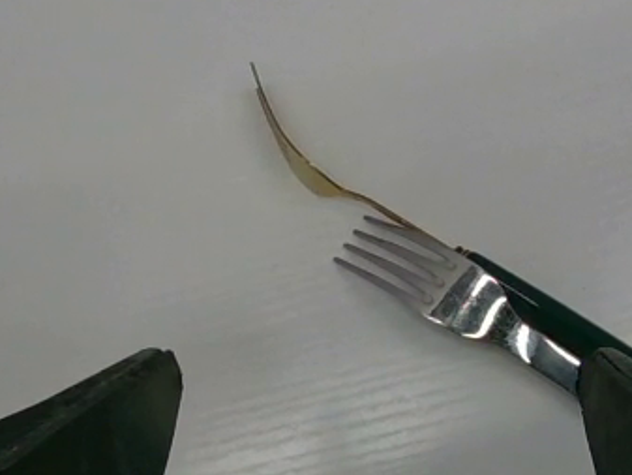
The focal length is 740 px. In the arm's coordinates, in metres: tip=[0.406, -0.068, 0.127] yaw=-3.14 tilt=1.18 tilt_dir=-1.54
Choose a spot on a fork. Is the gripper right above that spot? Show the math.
Fork: pixel (432, 280)
Where the gripper would land: (411, 421)
Offset right in the picture ≈ 0.008 m
Offset up in the picture ≈ 0.049 m
Picture right, in the arm's axes = (cos(yaw), sin(yaw)) = (cos(-3.14), sin(-3.14)) = (-1.000, -0.002)
Picture up, in the arm's axes = (-sin(yaw), cos(yaw)) = (0.002, -1.000)
Move = offset right × picture right + offset up × picture up = 0.008 × (-1.000, -0.002) + 0.049 × (0.002, -1.000) = (-0.008, -0.049) m
Target = tip + move = (0.406, -0.068) + (-0.008, -0.049) = (0.398, -0.117) m
Distance to move = √((-0.008)² + (-0.049)²) = 0.050 m
Lined up (within 0.02 m)? 0.050 ≥ 0.02, so no
